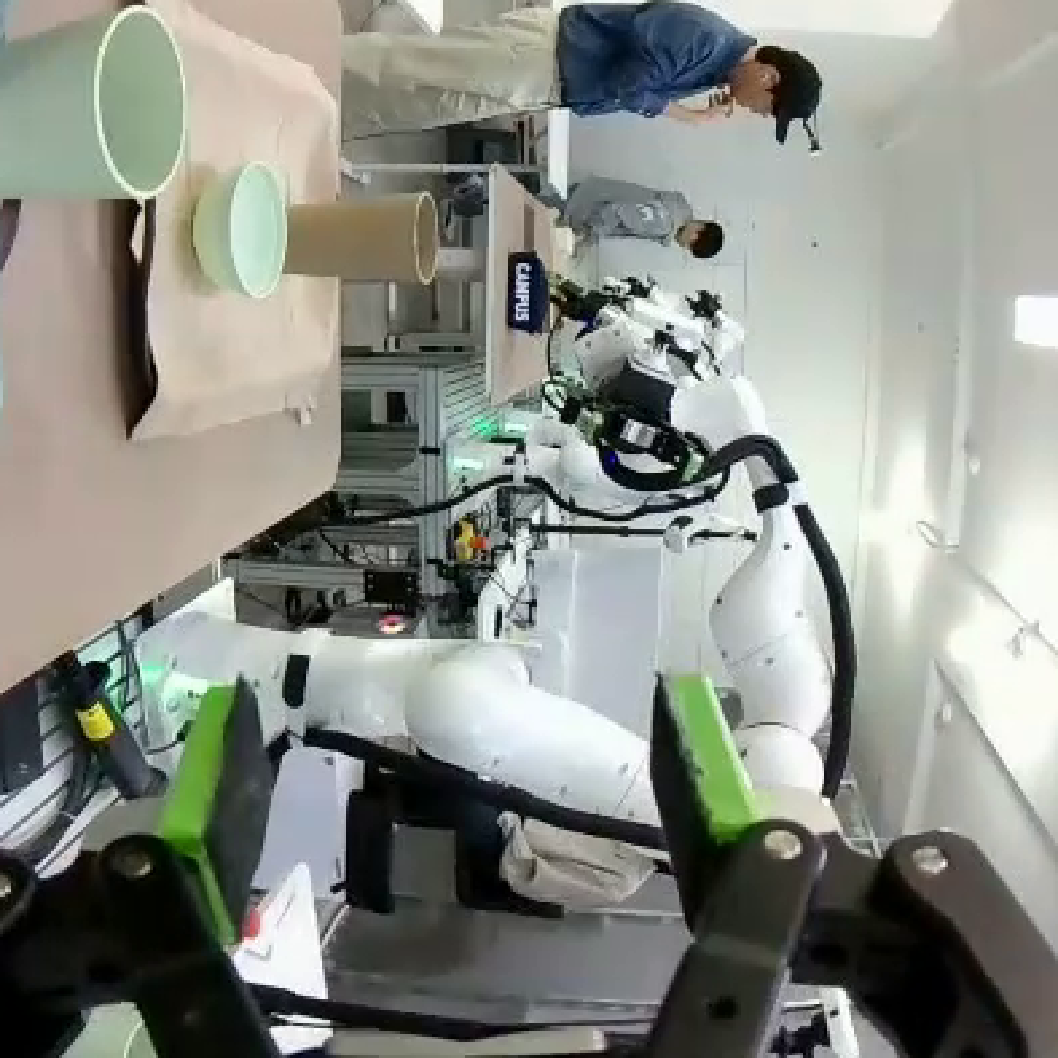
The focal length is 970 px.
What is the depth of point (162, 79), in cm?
42.5
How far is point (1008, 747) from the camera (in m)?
3.241
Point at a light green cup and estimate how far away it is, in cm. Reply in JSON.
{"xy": [76, 108], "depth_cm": 35.8}
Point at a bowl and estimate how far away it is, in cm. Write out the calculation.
Position in the image: (243, 205)
Endpoints: (240, 170), (240, 294)
Span in pixels = 294 - 170 = 124 px
Physical span ≈ 10.0 cm
Depth = focal length × physical span / span in pixels = 970 × 10.0 / 124 = 78.2 cm
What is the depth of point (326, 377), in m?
1.110
